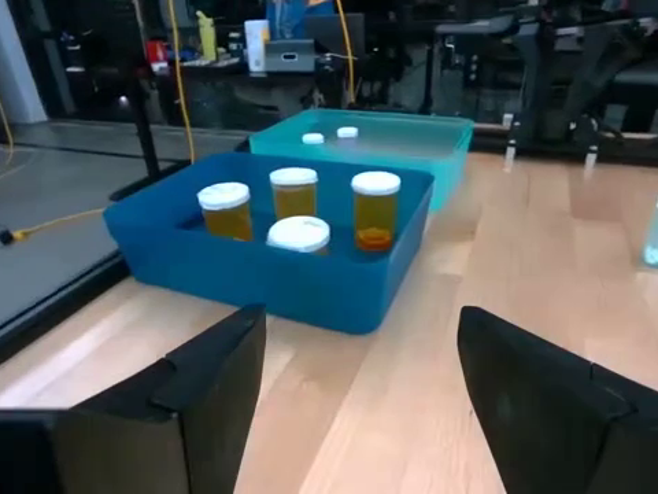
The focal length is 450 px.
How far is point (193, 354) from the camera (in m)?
0.077
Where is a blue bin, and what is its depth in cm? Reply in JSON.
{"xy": [331, 290], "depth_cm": 30.9}
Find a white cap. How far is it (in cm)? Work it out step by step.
Pixel: (228, 194)
Edges: (198, 198), (248, 193)
Apparent size = sqrt((248 - 198)**2 + (198 - 193)**2) = 50 px
Actual size ~ 4.4 cm
Distance = focal length * actual size / apparent size = 450 * 4.4 / 50 = 39.6 cm
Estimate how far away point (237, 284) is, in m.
0.346
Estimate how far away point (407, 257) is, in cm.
37.7
